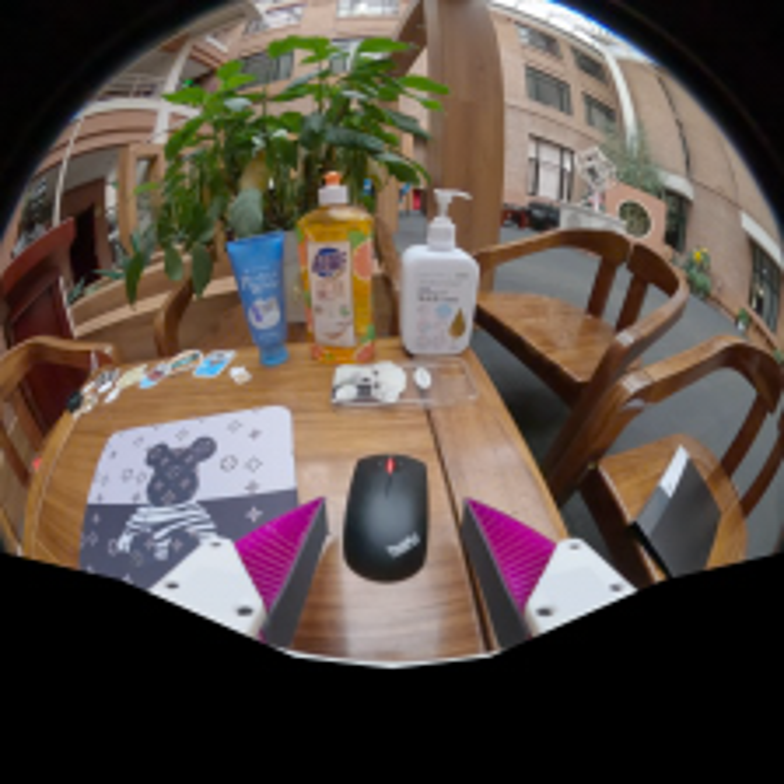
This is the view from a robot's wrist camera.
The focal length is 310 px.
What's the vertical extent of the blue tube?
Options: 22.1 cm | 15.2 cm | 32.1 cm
15.2 cm
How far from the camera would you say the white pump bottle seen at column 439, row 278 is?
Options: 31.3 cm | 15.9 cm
31.3 cm
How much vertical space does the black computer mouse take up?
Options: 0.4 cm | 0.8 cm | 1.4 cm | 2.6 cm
2.6 cm
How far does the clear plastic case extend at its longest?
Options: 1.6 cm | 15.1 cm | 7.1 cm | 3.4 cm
15.1 cm
